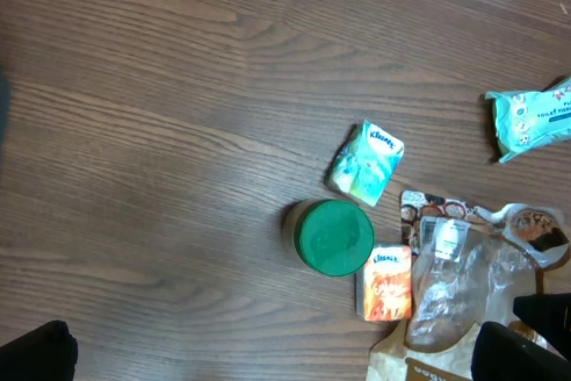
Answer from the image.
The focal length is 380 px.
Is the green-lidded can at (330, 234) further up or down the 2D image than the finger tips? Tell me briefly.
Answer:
The green-lidded can at (330, 234) is further up in the 2D image.
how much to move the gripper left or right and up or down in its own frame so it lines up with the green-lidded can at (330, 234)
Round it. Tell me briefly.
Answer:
Shift 6 centimetres right and 8 centimetres down.
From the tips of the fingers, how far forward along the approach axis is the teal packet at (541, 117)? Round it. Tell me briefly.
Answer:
I'd say 32 centimetres.
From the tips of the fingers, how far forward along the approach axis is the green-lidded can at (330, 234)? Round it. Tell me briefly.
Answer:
I'd say 20 centimetres.
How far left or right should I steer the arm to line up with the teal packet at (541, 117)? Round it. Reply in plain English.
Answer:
30 centimetres right to line up with the teal packet at (541, 117).
